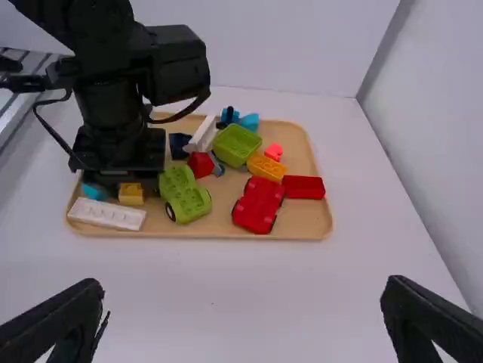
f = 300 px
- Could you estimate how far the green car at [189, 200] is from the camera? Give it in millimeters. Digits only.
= 420
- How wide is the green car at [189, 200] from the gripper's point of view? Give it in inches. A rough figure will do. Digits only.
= 2
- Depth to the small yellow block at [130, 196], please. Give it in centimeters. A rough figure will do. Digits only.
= 41
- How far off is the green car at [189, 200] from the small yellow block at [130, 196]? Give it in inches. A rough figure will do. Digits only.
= 3
